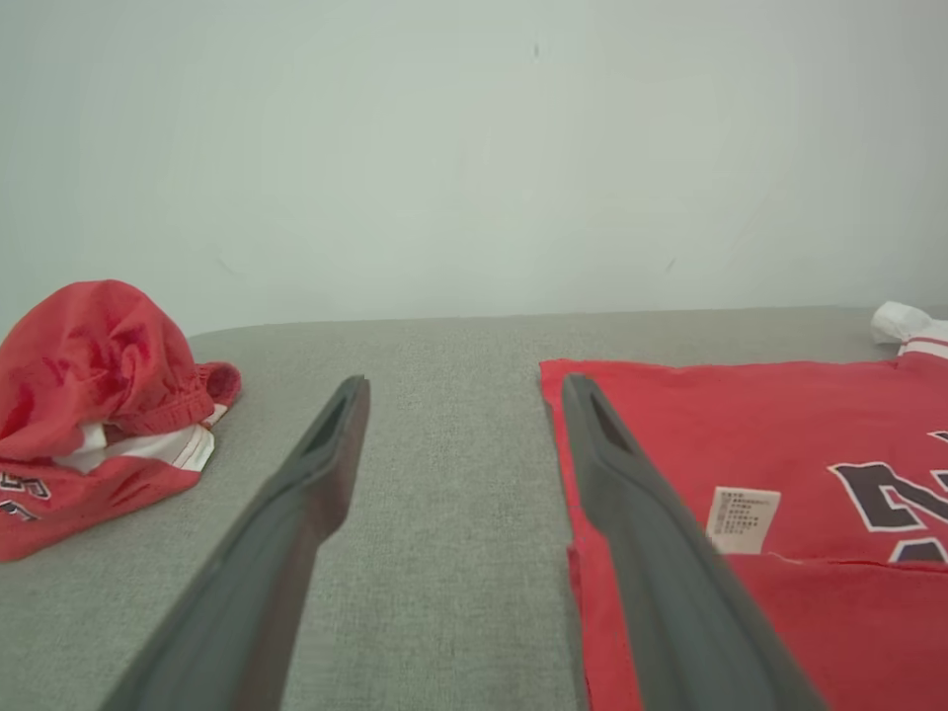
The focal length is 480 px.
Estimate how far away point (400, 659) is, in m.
0.198
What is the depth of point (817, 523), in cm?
23.3
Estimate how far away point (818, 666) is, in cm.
17.5
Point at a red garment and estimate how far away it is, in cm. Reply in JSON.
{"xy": [79, 442], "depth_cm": 22.9}
